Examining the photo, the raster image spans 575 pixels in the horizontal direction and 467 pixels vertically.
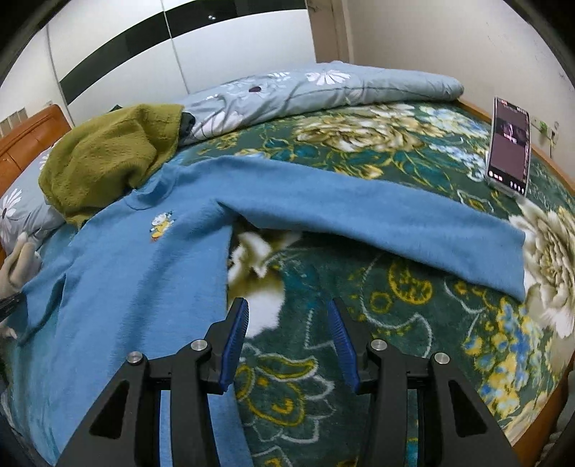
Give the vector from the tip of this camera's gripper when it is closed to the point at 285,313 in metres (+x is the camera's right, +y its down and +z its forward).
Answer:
(-0.003, 0.013, 0.029)

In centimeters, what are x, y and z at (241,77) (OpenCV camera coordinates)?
(-34.1, -127.4, 127.3)

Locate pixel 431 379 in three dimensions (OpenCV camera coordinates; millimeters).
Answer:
(53, 49, 56)

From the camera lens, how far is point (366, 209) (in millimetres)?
196

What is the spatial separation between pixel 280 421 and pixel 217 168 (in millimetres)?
303

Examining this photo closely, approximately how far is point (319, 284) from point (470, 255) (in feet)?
0.455

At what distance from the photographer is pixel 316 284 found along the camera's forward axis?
169 mm

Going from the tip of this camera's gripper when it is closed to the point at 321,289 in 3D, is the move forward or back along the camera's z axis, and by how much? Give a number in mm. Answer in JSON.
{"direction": "forward", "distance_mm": 36}

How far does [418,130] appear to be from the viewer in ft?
1.047

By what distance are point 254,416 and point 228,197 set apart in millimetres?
197

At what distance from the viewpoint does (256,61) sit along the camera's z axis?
120.2 centimetres

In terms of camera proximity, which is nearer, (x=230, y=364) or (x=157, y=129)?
(x=230, y=364)

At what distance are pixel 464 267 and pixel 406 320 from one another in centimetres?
7.1

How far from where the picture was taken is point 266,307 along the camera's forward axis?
0.537 feet

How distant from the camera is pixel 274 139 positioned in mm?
361

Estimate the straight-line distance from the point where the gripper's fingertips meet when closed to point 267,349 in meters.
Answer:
0.041

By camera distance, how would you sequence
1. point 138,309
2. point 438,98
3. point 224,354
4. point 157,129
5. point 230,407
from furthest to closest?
point 438,98 → point 157,129 → point 138,309 → point 230,407 → point 224,354

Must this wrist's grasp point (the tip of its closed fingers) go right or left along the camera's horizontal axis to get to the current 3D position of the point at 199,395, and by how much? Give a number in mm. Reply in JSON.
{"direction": "left", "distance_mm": 28}

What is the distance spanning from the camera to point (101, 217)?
0.301 m

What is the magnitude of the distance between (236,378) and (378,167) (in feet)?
0.903

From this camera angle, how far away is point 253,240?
0.212 metres

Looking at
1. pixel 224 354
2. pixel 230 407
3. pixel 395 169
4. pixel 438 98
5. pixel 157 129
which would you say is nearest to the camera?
pixel 224 354

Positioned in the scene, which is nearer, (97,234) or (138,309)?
(138,309)

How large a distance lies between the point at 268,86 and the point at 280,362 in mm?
587

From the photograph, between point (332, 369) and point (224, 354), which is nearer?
point (224, 354)

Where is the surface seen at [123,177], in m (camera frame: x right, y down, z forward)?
(-0.334, -0.141, 0.341)

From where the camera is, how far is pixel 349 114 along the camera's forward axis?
40.0cm
